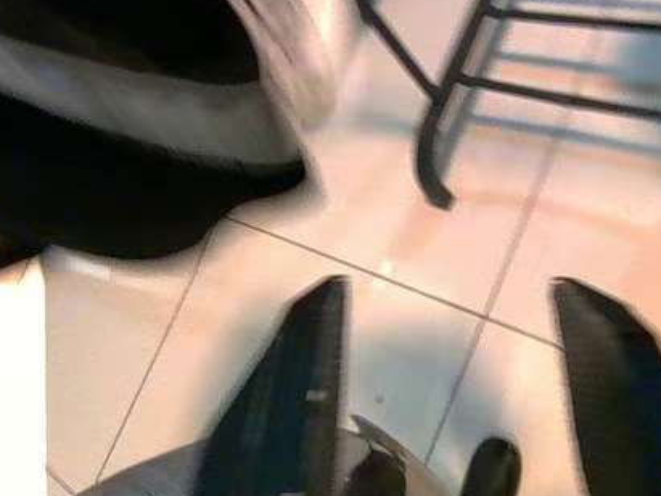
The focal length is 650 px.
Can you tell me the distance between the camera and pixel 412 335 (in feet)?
2.804

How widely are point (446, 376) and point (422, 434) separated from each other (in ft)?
0.250

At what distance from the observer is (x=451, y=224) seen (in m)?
0.874

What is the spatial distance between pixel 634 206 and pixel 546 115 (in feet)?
0.587

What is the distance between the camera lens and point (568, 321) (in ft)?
0.333

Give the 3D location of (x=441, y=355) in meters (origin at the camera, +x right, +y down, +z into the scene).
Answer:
(0.142, 0.136, 0.823)

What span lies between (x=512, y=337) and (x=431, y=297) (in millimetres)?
125

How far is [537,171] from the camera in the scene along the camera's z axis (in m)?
0.824

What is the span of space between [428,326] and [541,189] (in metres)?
0.231

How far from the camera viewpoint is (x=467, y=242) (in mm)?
851

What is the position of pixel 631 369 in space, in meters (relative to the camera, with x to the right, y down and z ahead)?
(0.039, 0.016, 0.082)

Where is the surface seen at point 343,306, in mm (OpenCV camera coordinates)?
(2, 9, 99)

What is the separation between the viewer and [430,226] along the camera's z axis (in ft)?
2.924

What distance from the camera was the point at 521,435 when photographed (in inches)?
28.85

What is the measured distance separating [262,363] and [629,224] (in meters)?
0.750

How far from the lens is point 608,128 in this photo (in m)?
0.788

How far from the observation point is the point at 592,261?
2.467 ft
